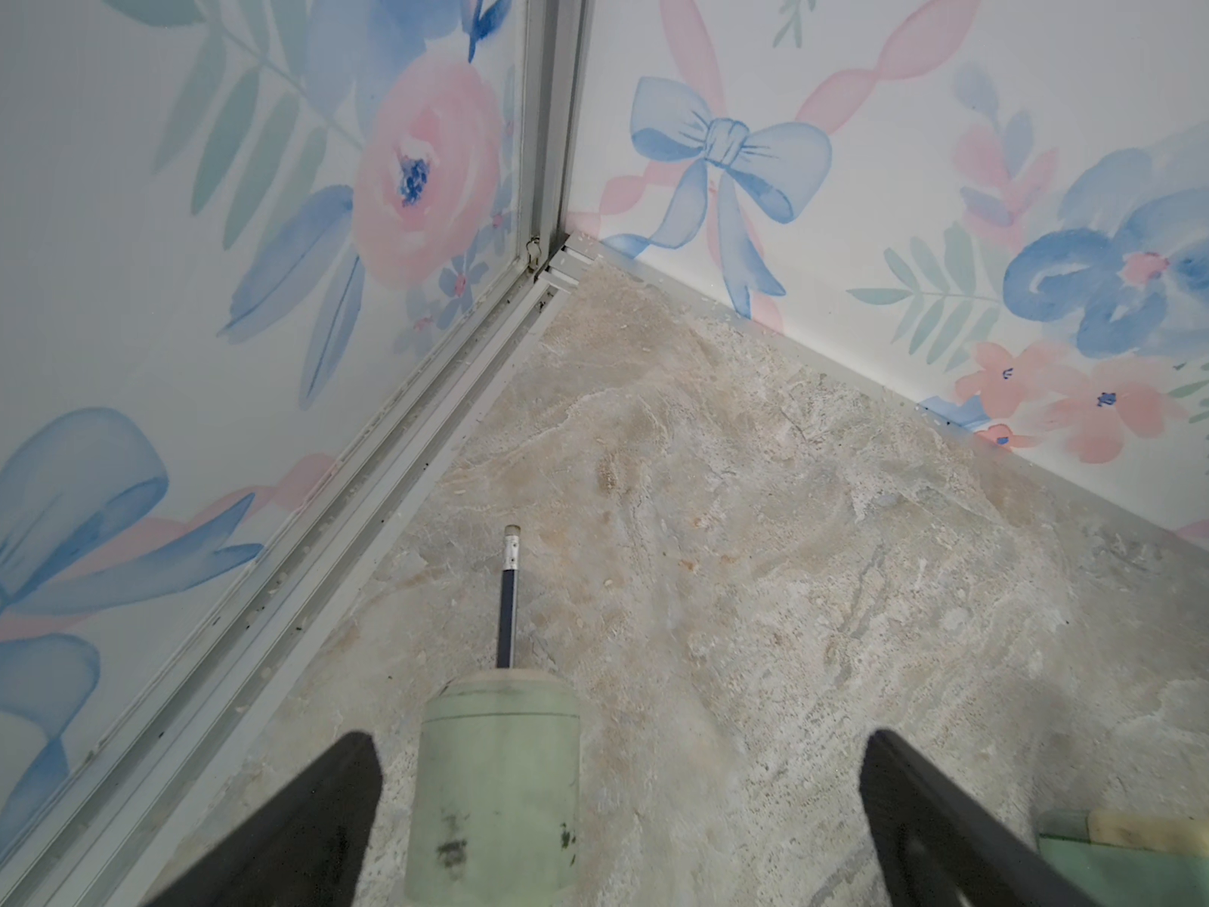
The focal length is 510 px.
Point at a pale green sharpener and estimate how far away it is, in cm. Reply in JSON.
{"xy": [493, 810], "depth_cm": 15.2}
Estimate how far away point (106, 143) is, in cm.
14.8
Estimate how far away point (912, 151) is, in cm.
31.5
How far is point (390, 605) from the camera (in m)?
0.26
